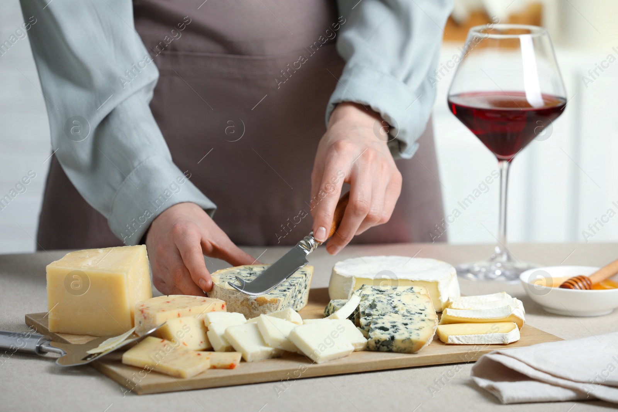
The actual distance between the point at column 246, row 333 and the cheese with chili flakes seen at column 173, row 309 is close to 62 mm.
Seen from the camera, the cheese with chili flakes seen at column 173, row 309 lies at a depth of 721 mm.
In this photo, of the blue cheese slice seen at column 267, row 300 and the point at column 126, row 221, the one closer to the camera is the blue cheese slice seen at column 267, row 300.
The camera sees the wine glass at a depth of 876 mm.
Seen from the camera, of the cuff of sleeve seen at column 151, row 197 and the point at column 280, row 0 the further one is the point at column 280, row 0.
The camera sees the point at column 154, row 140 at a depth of 897 mm.
